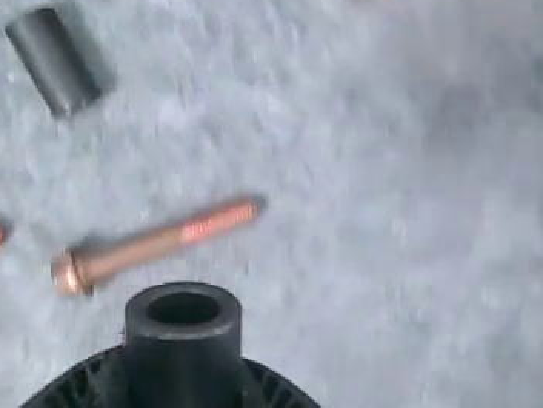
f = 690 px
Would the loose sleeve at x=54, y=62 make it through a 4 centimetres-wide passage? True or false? True.
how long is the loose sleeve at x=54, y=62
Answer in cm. I make the loose sleeve at x=54, y=62 about 3.3 centimetres.
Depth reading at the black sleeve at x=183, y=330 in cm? It's about 11.5 centimetres away.
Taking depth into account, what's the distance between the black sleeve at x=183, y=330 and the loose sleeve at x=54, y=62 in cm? They're about 14.0 centimetres apart.
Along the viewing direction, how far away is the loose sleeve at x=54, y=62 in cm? That's 22.3 centimetres.
